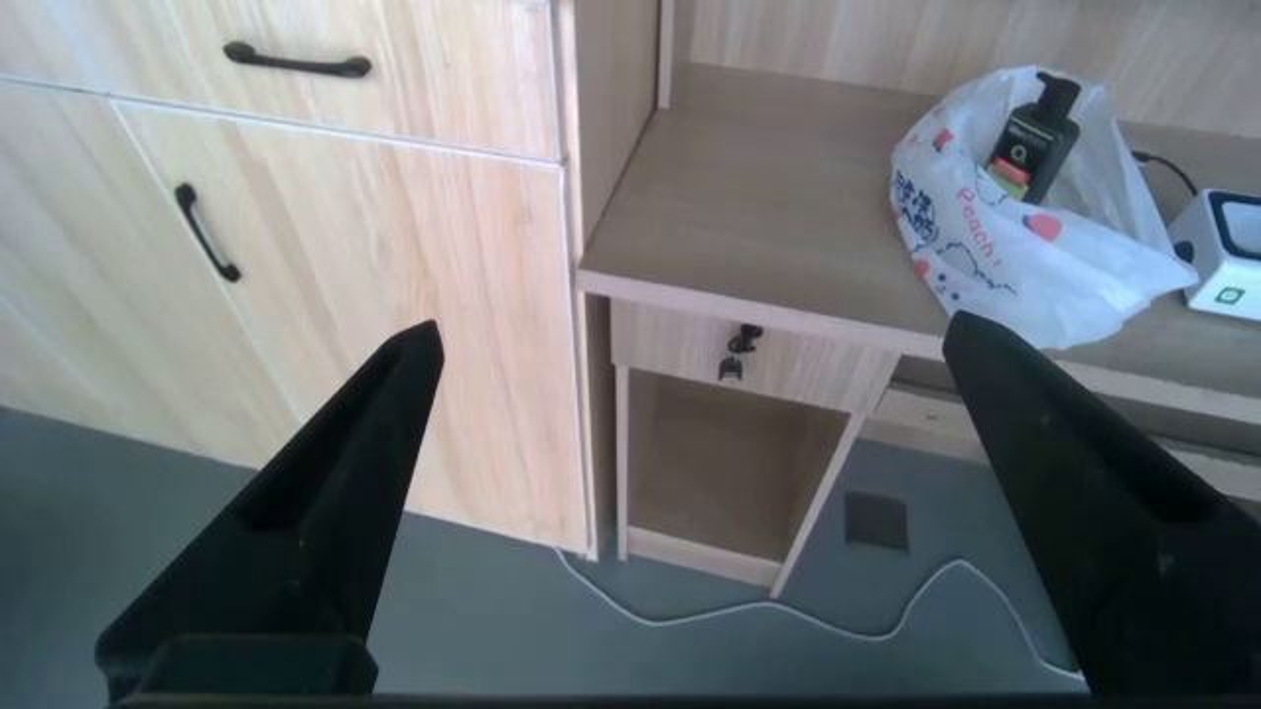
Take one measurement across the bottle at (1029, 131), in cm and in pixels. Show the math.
Actual span ≈ 5.8 cm
Opposite edges: (1009, 120), (1067, 152)
Apparent span = √((1067 − 1009)² + (152 − 120)²) = 66 px
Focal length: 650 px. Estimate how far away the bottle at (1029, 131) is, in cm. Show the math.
Distance from the camera = focal length × actual span ÷ apparent span = 650 × 5.8 ÷ 66 = 57.1 cm
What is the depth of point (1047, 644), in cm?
96.5
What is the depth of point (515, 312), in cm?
62.1
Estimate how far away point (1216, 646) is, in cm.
7.1
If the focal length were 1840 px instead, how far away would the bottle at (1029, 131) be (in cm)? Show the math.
Distance from the camera = focal length × actual span ÷ apparent span = 1840 × 5.8 ÷ 66 = 161.7 cm
